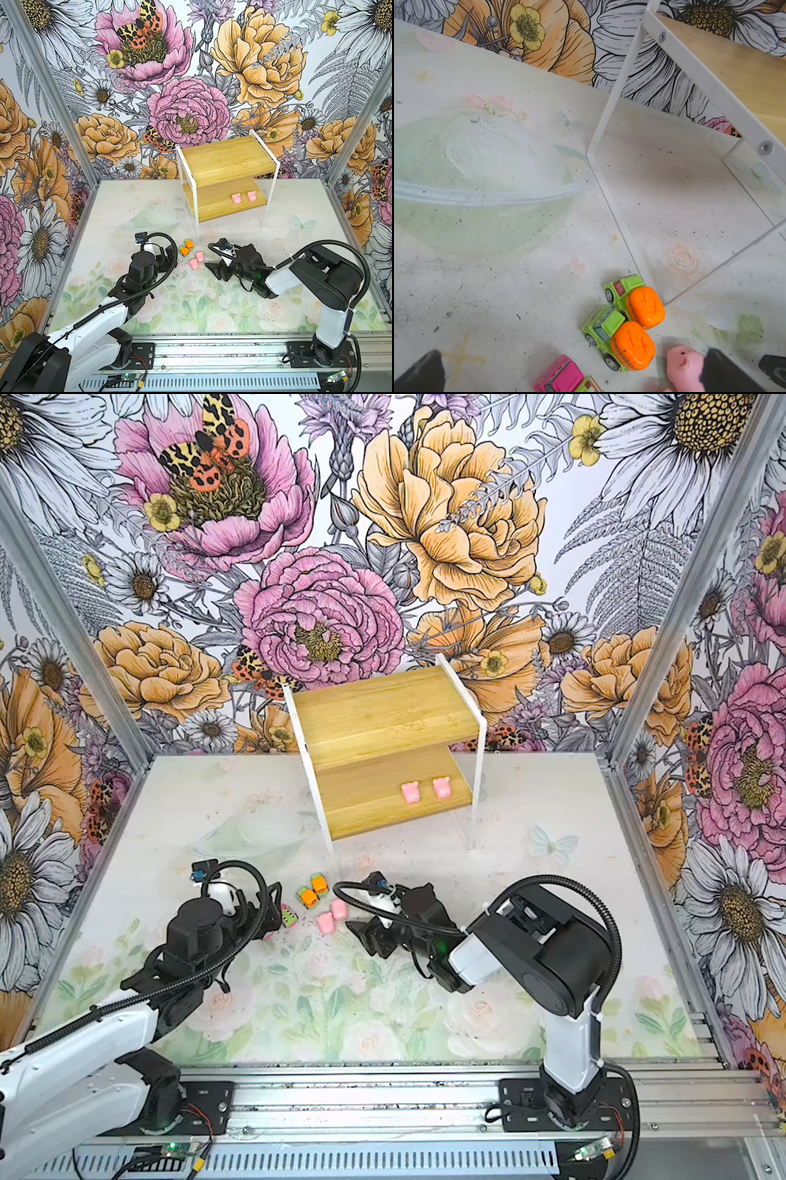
Q1. how much do we shift the wrist sideways to center the fingers on the painted ringed planet near x=460, y=174
A1. Left 11.3 centimeters

Q2. What is the remaining forward travel for the fingers to reach the painted ringed planet near x=460, y=174?
A2. About 19.8 centimeters

